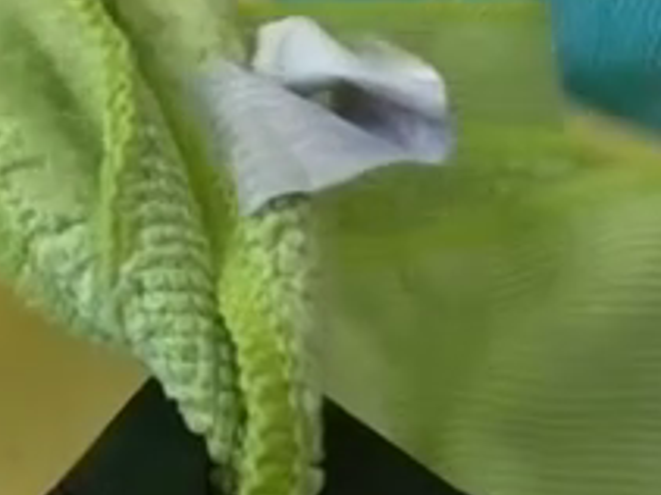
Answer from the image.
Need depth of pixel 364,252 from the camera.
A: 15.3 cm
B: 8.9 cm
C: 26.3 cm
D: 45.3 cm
A: 15.3 cm
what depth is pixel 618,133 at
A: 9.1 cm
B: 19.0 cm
B: 19.0 cm
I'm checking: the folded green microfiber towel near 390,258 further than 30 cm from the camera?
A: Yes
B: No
B: No
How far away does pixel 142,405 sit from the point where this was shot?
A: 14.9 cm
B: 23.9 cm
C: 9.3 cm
C: 9.3 cm
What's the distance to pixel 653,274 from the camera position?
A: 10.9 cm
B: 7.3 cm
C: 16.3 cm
C: 16.3 cm
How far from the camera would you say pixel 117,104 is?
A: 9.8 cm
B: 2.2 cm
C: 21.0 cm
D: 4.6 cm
A: 9.8 cm
